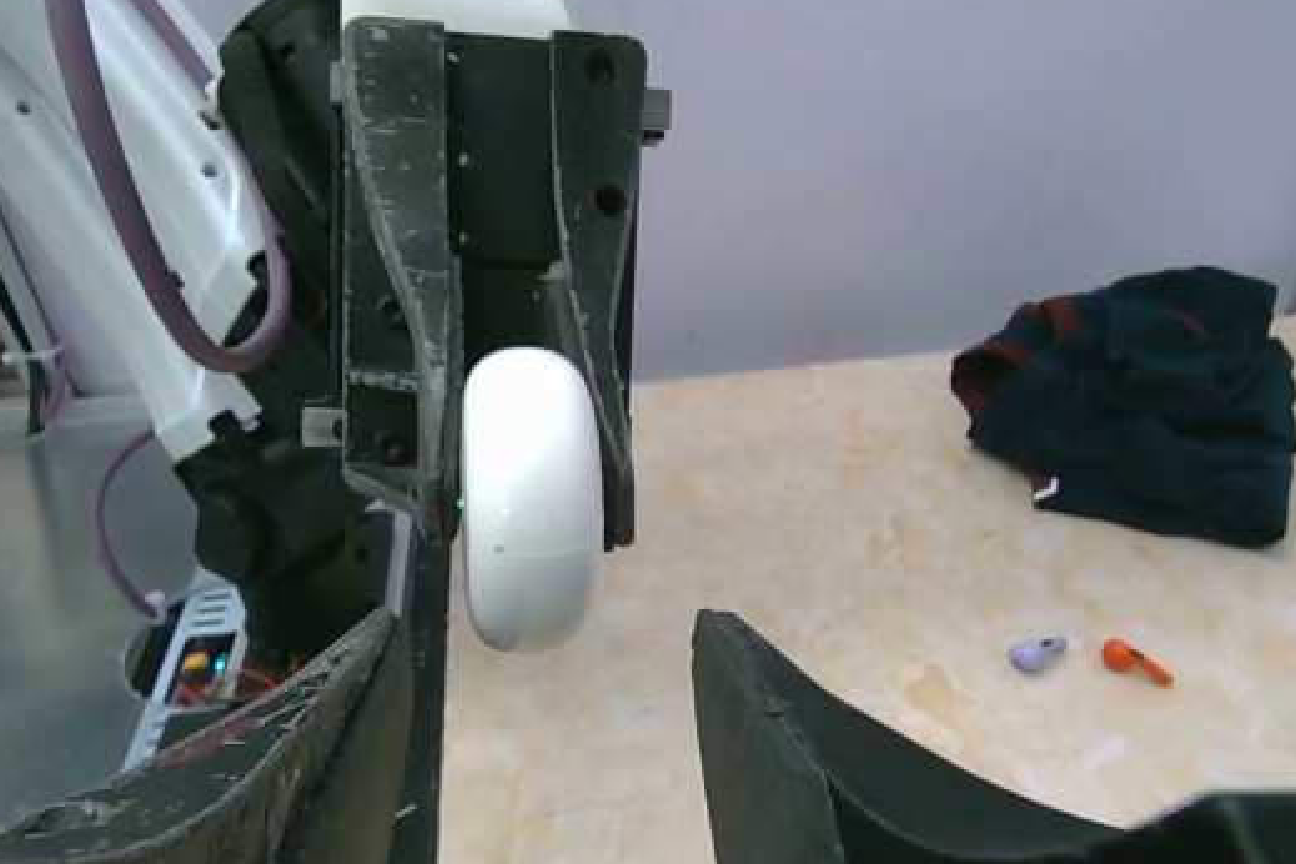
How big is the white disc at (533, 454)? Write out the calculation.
Physical size ≈ 4.7 cm
Opposite edges: (533, 348), (533, 650)
Size in the image = 650 − 348 = 302 px
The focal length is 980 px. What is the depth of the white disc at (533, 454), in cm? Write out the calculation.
Distance from the camera = focal length × physical size / size in the image = 980 × 4.7 / 302 = 15.3 cm
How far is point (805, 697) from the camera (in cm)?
10.8
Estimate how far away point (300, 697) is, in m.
0.107
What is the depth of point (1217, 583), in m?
0.523
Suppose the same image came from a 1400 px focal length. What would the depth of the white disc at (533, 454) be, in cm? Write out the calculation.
Distance from the camera = focal length × physical size / size in the image = 1400 × 4.7 / 302 = 21.8 cm
